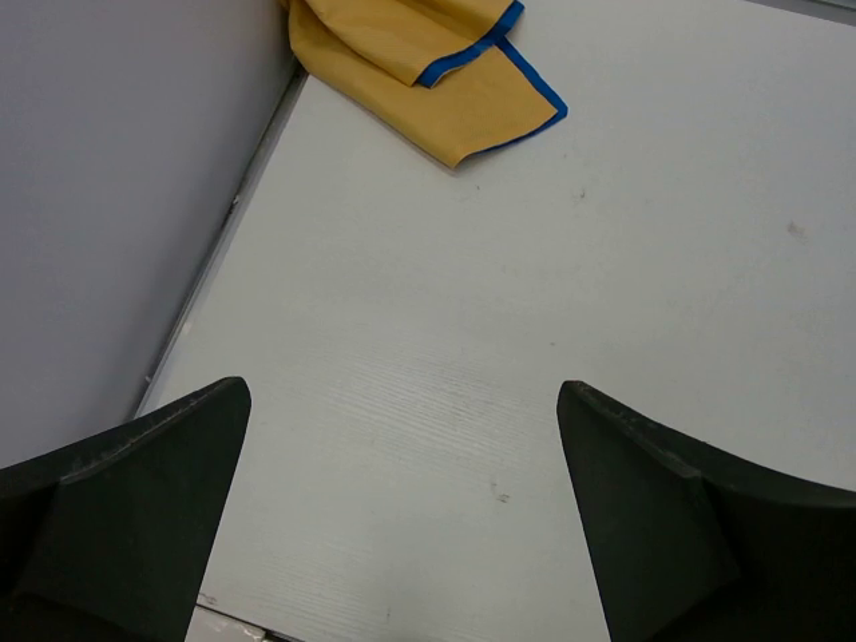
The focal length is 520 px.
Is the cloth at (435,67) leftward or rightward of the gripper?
right
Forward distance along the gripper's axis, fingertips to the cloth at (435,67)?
16.4 inches
